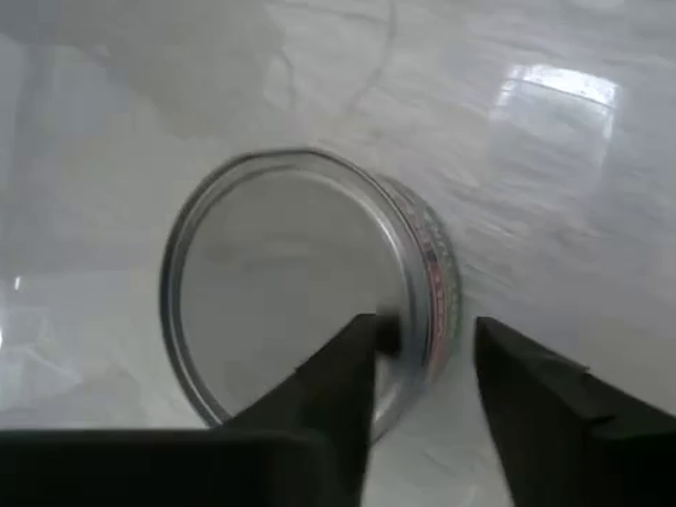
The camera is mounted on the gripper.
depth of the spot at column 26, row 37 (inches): 8.9
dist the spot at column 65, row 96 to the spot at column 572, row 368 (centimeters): 23.2
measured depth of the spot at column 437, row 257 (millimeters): 122
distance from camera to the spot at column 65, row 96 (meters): 0.214
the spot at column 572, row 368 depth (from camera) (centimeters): 7.5
